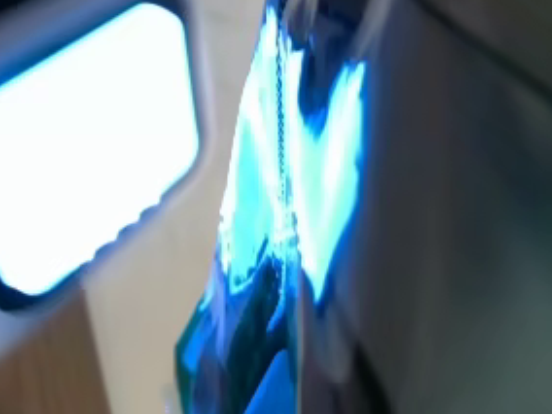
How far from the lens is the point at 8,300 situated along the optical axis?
0.17 m

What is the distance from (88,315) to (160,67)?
0.721 feet

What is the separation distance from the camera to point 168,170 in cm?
20.9

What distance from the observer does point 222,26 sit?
9.45 inches

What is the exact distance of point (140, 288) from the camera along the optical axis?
1.135 feet

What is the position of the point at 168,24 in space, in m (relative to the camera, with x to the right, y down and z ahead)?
(-0.031, -0.053, 0.183)

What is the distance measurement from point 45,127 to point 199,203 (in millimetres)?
139

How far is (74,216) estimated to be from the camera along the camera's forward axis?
0.598 ft

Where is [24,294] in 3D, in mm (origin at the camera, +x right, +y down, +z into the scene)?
(-68, 23, 178)

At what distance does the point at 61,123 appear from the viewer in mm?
164

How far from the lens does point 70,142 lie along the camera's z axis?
0.17 m

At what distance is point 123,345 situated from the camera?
1.247ft

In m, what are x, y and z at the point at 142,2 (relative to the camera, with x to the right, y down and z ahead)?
(-0.036, -0.056, 0.172)

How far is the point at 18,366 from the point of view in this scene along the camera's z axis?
0.31m
